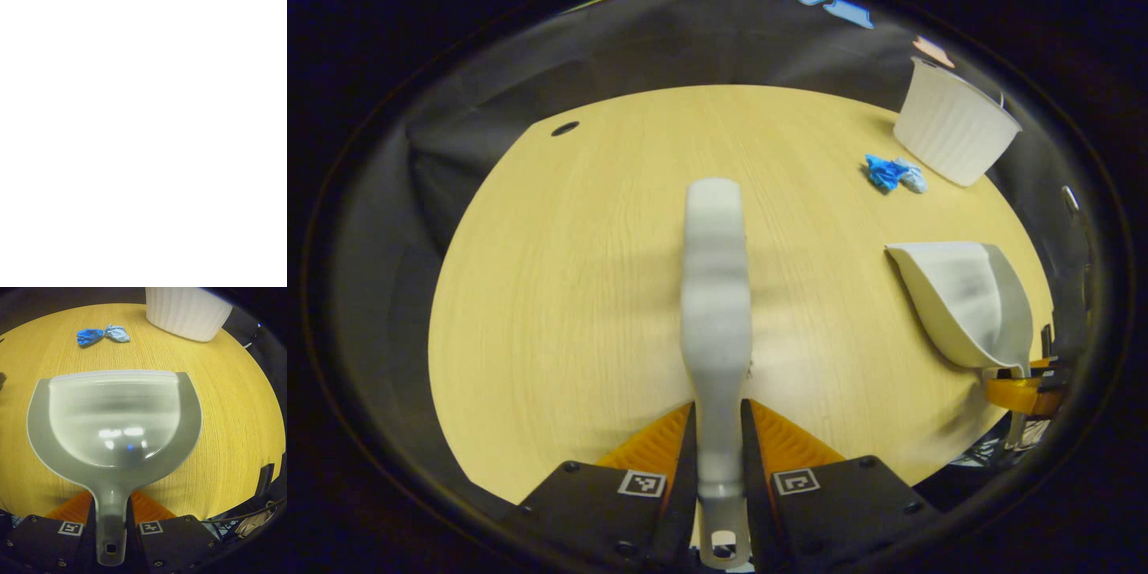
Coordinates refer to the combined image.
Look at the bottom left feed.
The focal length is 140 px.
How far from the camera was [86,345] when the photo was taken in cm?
18.1

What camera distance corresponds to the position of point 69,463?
12.3 centimetres

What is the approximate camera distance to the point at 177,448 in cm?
14.1

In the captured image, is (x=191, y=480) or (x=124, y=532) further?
(x=191, y=480)

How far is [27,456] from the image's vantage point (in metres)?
0.128

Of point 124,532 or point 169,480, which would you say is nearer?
point 124,532

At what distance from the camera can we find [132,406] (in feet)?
0.506

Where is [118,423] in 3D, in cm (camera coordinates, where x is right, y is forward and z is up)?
(-2.8, 14.9, 0.9)

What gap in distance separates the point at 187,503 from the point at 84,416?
0.182m

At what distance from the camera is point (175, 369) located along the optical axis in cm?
19.1

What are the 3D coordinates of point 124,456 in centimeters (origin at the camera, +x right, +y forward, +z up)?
(-2.1, 14.4, -3.2)

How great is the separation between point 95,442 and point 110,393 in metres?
0.070

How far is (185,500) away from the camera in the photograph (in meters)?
0.147

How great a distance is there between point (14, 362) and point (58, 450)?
0.270 meters

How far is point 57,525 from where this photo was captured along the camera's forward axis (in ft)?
0.165

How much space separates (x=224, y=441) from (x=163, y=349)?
19.9 cm
